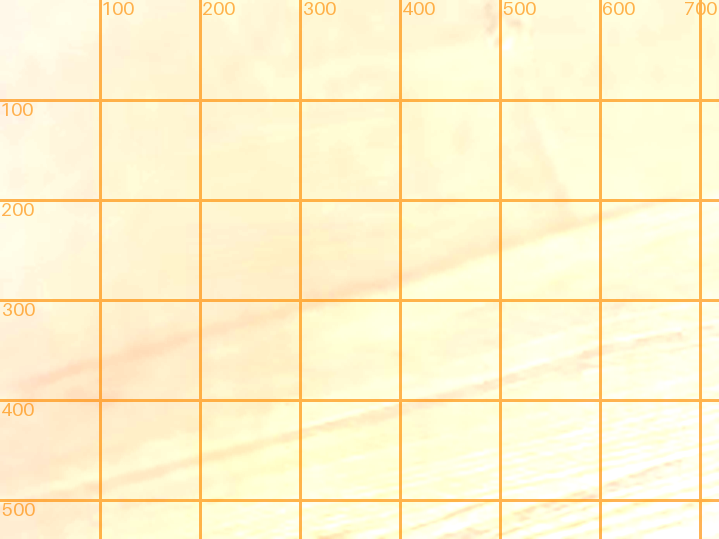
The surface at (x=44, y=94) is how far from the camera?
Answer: 68.0 cm
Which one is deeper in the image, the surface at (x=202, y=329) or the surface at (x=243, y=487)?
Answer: the surface at (x=202, y=329)
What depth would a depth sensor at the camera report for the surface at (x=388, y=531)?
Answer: 44.2 cm
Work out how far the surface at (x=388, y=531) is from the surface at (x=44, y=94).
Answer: 38.5 cm
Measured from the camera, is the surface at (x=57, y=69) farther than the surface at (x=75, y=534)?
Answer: yes
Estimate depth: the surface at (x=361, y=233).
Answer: 67.4 cm
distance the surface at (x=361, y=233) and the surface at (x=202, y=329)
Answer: 14.5 cm
